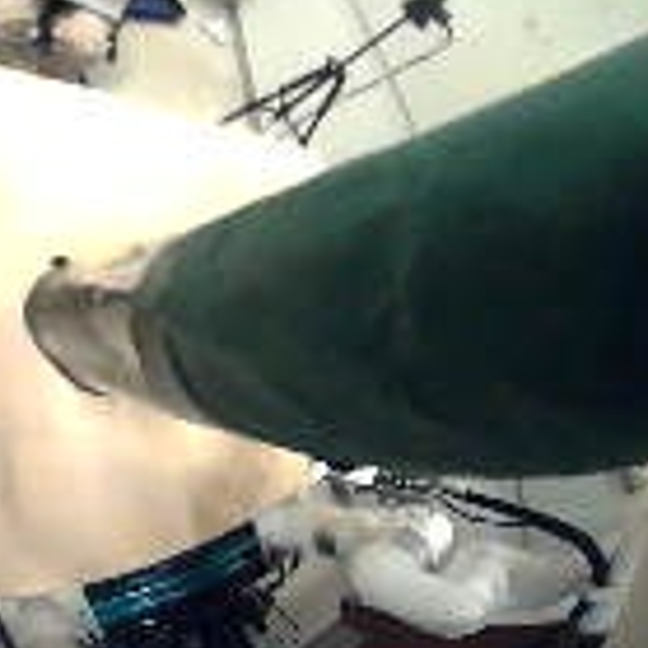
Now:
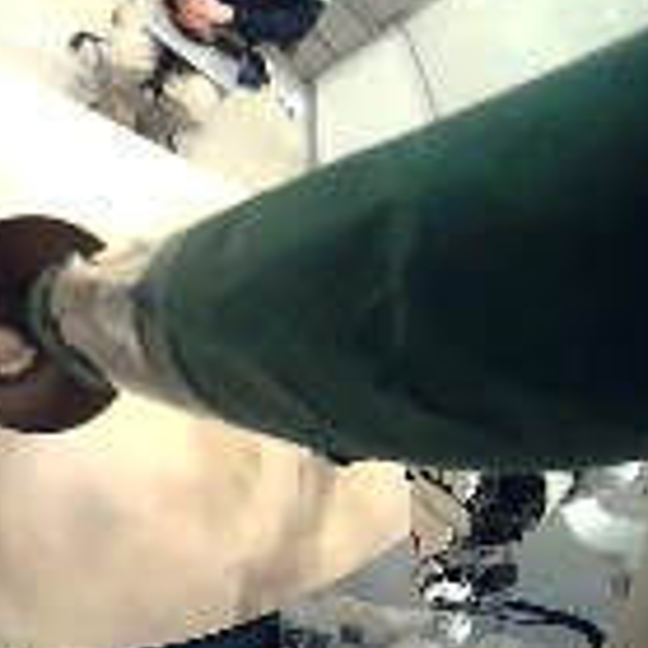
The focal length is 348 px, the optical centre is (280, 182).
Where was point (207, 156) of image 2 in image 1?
[133, 91]
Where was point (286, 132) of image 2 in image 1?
[213, 59]
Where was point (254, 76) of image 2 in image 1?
[162, 8]
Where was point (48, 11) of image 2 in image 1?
out of view
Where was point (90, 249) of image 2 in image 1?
out of view
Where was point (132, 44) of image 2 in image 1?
out of view
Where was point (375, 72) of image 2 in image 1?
out of view
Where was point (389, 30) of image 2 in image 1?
out of view
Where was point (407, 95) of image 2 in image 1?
out of view
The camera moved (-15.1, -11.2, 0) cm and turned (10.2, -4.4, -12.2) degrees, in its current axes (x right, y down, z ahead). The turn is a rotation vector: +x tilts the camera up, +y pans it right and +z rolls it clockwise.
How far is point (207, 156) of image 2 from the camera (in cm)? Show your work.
Same point in image 1: (133, 91)
Lens distortion: too large to triangulate
Depth ≈ 160.0 cm
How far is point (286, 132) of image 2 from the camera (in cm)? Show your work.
Same point in image 1: (213, 59)
Lens distortion: small
Corrected for the turn = (213, 59) rotated by (-10.2, 4.4, 12.2) degrees = (262, 118)
Shift in x = 262 - 286 = -24 px
Pixels from centre = 262 - 280 = -18 px
Depth = (focal length × move right - pixels from centre × move ahead) / shift = (348 × (-15.1) - (-18) × 0) / (-24) = (-5254.8 - 0) / (-24) = -5254.8 / (-24) = 219.0 cm
